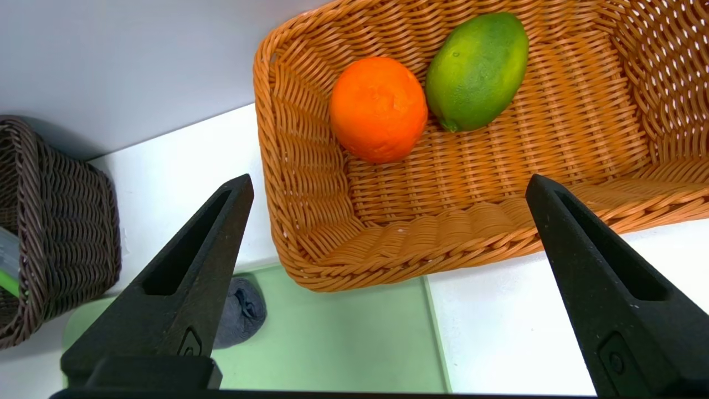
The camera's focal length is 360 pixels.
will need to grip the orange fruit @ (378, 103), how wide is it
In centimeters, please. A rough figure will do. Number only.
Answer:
7
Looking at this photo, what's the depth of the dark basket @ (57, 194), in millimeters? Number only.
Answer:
320
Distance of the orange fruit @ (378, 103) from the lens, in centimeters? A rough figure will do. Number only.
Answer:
24
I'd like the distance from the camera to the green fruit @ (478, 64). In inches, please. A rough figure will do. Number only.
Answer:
9
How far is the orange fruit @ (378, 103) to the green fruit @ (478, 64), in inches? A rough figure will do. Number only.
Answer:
3
